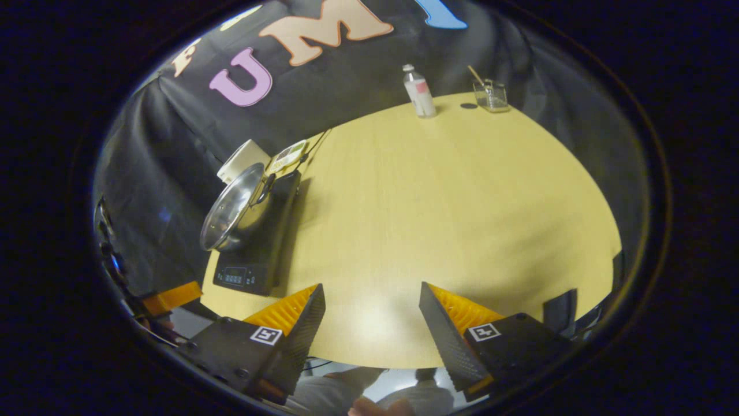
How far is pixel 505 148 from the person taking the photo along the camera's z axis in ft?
0.947

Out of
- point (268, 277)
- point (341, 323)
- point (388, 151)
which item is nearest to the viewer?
point (341, 323)

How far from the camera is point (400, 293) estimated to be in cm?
22.8

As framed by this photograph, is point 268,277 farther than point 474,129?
No

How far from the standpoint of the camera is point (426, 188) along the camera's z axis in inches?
12.46

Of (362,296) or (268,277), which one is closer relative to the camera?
(362,296)

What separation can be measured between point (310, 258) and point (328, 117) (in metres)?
0.602

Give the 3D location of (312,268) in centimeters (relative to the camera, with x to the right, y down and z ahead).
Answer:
(-10.5, 11.6, 31.1)

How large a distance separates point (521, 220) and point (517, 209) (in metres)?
0.022

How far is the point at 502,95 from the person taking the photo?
12.06 inches

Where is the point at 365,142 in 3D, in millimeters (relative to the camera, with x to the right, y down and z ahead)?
(-15, -230, 501)

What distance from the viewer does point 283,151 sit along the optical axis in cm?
70.4

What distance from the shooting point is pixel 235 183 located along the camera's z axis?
0.407 meters

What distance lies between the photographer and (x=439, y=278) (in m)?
0.220

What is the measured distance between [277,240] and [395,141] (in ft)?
1.263

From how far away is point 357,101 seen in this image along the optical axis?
0.565 m

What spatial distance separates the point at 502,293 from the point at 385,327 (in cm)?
16.2

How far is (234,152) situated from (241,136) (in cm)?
9.5

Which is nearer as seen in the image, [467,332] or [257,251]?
[467,332]

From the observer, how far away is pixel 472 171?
296mm

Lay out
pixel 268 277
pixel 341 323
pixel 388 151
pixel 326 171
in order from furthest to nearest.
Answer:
pixel 326 171 > pixel 388 151 > pixel 268 277 > pixel 341 323

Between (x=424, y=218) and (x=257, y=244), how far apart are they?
34.1cm

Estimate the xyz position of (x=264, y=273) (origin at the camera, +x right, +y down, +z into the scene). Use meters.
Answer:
(-0.194, 0.127, 0.285)
